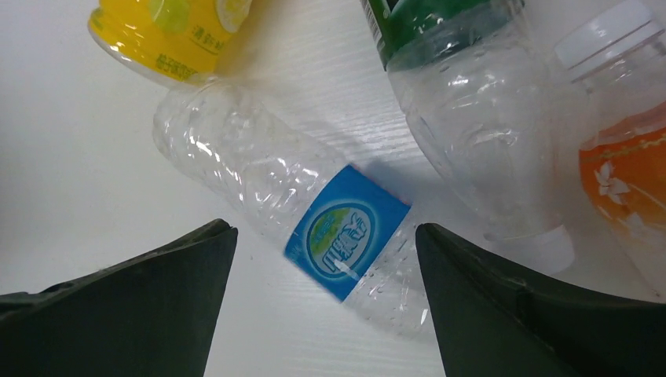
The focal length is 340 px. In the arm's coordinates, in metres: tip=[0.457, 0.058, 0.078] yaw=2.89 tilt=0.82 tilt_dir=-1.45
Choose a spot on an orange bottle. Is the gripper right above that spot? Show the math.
Orange bottle: at (628, 181)
Where the gripper would land: (329, 225)
Gap right in the image ≈ 0.111 m
Gap up in the image ≈ 0.025 m
Image right, in the arm's axes = (cos(yaw), sin(yaw)) = (cos(2.89), sin(2.89)) = (-0.969, 0.249)
Image up, in the arm's axes = (-sin(yaw), cos(yaw)) = (-0.249, -0.969)
Move = gap right · image right + gap up · image up = 0.111 · (-0.969, 0.249) + 0.025 · (-0.249, -0.969) = (-0.114, 0.003) m
Target = tip + move = (0.457, 0.058) + (-0.114, 0.003) = (0.343, 0.061) m
Length of the move = √((-0.114)² + 0.003²) = 0.114 m
Lined up (within 0.02 m)? 0.114 ≥ 0.02, so no
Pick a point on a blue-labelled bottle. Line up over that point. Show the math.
Blue-labelled bottle: at (345, 232)
Where the gripper would land: (329, 225)
Gap right in the image ≈ 0.008 m
Gap up in the image ≈ -0.002 m
Image right, in the arm's axes = (cos(yaw), sin(yaw)) = (cos(2.89), sin(2.89)) = (-0.969, 0.249)
Image up, in the arm's axes = (-sin(yaw), cos(yaw)) = (-0.249, -0.969)
Move = gap right · image right + gap up · image up = 0.008 · (-0.969, 0.249) + (-0.002) · (-0.249, -0.969) = (-0.007, 0.004) m
Target = tip + move = (0.457, 0.058) + (-0.007, 0.004) = (0.450, 0.062) m
Length of the move = √((-0.007)² + 0.004²) = 0.008 m
Lined up before the move (within 0.02 m)? 0.008 < 0.02, so yes
